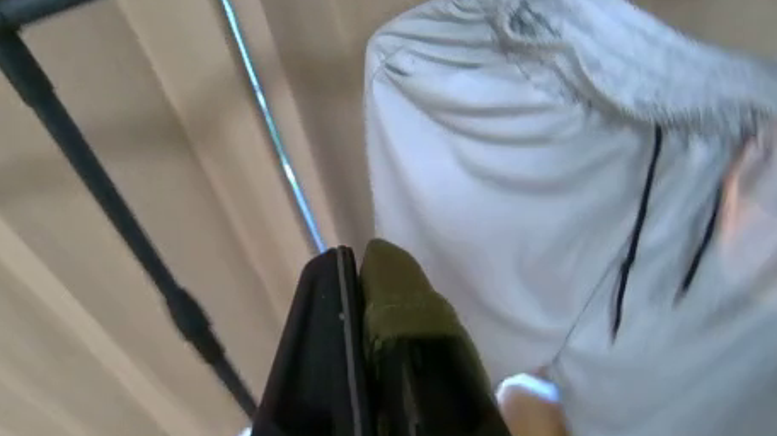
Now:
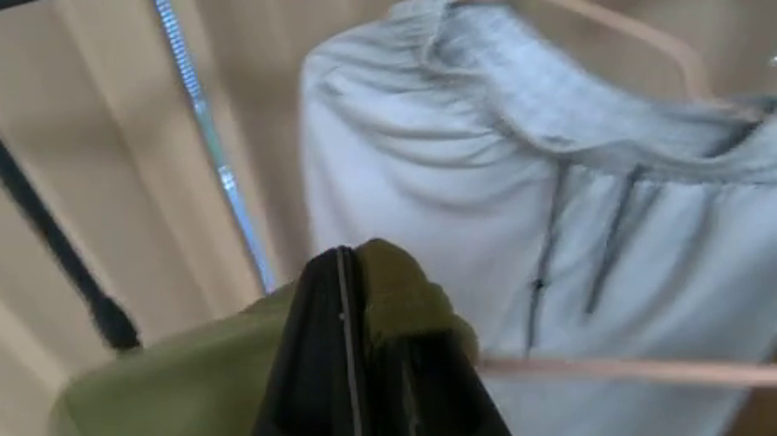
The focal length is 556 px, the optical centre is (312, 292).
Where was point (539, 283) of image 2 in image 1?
[628, 261]
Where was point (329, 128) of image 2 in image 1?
[395, 111]
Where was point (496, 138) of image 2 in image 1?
[580, 110]
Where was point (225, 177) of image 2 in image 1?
[287, 166]
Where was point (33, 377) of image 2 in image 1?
[104, 370]
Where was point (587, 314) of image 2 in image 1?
[682, 290]
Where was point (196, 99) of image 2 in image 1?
[257, 91]
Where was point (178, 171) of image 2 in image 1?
[240, 162]
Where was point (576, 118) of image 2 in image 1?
[672, 81]
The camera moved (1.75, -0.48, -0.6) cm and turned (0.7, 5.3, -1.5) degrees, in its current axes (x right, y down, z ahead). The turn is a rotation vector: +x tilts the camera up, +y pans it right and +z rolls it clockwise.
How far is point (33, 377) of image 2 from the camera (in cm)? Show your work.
Match in image 1: (104, 370)
Lens distortion: small
With the camera's turn undone = (104, 370) rotated by (-0.7, -5.3, 1.5) degrees = (40, 374)
Shift in x = 40 - 33 = 7 px, too small to triangulate
Depth: about 99.1 cm
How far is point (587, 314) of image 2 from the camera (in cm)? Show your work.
Match in image 1: (682, 290)
Lens distortion: small
With the camera's turn undone = (682, 290) rotated by (-0.7, -5.3, 1.5) degrees = (612, 305)
Shift in x = 612 - 587 = 25 px
Pixels from centre = 612 - 312 = 300 px
Depth = (focal length * move right - pixels from centre * move ahead) / shift = (556 * 1.75 - 300 * (-0.6)) / 25 = (973 - (-180)) / 25 = 1153 / 25 = 46.1 cm
